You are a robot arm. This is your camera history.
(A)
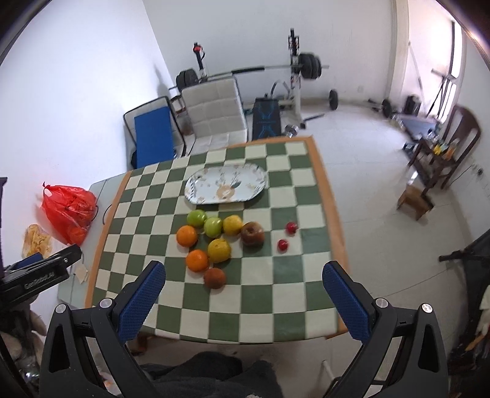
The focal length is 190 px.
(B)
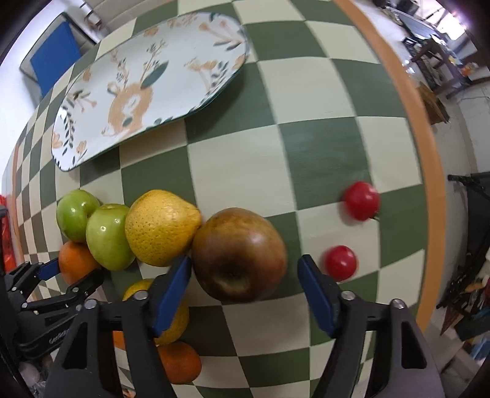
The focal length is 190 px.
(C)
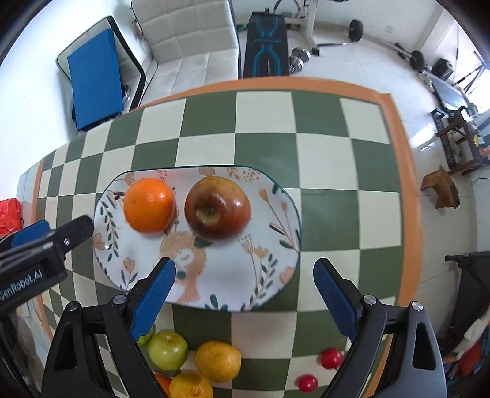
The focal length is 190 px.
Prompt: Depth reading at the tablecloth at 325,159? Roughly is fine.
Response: 225 millimetres

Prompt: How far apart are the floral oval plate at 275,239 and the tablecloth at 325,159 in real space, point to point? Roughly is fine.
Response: 122 millimetres

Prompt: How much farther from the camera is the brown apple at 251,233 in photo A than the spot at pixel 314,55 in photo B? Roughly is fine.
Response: 339 millimetres

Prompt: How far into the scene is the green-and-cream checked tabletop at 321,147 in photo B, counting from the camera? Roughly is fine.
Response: 150 millimetres

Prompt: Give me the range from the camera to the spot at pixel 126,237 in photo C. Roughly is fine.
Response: 229 millimetres

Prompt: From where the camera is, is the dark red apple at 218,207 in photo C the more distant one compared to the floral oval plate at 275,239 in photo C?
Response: no

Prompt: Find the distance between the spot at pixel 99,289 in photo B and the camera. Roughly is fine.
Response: 180 millimetres

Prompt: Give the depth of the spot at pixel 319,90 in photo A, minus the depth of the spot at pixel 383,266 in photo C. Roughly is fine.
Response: 1874 millimetres

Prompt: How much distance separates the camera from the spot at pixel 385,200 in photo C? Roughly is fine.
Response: 210 millimetres

